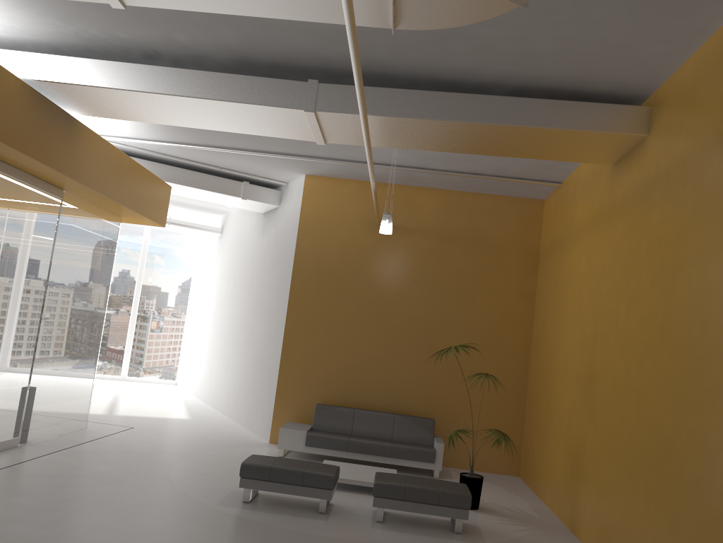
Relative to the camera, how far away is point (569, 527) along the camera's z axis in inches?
278

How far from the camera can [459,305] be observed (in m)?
10.3

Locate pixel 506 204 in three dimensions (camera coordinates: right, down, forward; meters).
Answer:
(2.42, -1.11, 10.43)

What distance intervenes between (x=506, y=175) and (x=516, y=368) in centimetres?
311

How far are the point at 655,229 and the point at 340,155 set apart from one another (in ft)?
16.2

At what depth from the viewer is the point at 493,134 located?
640cm

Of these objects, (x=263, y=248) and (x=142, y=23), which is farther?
(x=263, y=248)

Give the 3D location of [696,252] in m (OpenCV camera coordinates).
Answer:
(2.54, -0.14, 4.74)

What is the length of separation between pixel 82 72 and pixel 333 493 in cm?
510

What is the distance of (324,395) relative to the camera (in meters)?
10.2

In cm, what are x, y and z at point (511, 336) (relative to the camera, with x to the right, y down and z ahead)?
(244, 106, 1017)

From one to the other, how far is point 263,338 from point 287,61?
19.9 feet

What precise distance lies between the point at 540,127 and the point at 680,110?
4.04ft

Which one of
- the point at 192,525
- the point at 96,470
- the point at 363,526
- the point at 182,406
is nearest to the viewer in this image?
the point at 192,525

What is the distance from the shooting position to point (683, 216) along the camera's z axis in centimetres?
503

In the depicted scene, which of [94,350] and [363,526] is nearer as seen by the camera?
[363,526]

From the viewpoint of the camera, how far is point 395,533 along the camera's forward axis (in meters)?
6.12

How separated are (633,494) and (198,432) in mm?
7134

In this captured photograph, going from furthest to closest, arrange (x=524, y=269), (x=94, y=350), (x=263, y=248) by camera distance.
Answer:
1. (x=263, y=248)
2. (x=524, y=269)
3. (x=94, y=350)

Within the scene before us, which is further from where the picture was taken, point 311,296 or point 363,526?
point 311,296

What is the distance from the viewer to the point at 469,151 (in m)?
7.02

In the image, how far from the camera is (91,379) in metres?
9.51

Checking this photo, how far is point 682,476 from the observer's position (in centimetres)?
456
